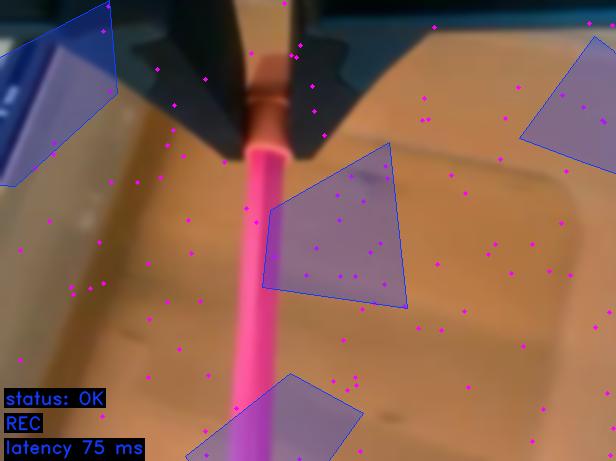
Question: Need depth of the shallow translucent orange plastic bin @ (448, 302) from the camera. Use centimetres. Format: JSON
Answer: {"result_cm": 18.4}

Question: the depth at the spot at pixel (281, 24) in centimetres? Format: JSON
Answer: {"result_cm": 22.2}

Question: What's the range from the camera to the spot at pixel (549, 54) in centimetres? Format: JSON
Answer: {"result_cm": 20.0}

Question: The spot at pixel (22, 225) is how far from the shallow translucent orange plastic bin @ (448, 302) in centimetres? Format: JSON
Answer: {"result_cm": 15.0}

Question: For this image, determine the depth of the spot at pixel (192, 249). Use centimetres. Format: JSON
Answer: {"result_cm": 20.1}

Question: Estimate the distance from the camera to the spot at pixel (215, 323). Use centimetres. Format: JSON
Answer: {"result_cm": 19.3}

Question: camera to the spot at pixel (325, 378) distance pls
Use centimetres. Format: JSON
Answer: {"result_cm": 18.4}

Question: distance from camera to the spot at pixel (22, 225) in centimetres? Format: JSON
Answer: {"result_cm": 17.4}

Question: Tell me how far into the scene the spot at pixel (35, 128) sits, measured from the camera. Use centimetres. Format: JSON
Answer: {"result_cm": 17.0}

